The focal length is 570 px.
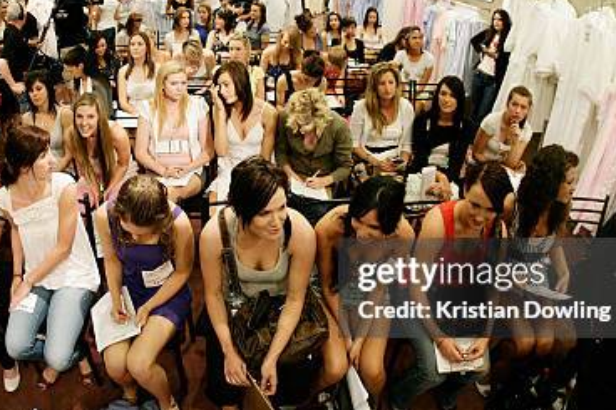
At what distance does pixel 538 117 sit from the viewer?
578 centimetres

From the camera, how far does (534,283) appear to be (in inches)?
121

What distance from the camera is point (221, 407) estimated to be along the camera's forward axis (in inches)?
117

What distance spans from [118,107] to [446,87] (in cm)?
307

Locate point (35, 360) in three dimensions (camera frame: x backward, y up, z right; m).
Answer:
(-2.91, -0.83, -1.45)

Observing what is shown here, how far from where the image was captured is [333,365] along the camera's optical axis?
2736mm

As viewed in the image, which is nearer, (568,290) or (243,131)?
(568,290)

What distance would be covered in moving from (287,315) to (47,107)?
262 cm

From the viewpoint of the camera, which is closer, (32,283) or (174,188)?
(32,283)

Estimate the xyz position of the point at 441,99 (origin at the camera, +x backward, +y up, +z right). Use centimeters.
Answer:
(-441, 81, 100)

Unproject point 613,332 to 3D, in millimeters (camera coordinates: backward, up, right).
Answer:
(-2650, -545, 1310)

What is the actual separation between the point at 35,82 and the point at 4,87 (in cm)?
180

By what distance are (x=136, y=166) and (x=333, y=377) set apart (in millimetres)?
2172

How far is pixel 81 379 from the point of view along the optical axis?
322 cm

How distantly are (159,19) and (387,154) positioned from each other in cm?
852

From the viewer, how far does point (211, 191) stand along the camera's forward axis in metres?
3.68

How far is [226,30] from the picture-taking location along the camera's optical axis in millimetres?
8282

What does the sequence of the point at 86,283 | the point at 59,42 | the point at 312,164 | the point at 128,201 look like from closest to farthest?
the point at 128,201 → the point at 86,283 → the point at 312,164 → the point at 59,42

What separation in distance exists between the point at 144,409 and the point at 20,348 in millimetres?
704

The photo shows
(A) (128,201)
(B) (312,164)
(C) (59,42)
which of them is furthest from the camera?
(C) (59,42)

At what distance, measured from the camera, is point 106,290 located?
3.12 meters

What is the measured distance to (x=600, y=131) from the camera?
4624 mm

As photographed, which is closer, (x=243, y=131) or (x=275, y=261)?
(x=275, y=261)
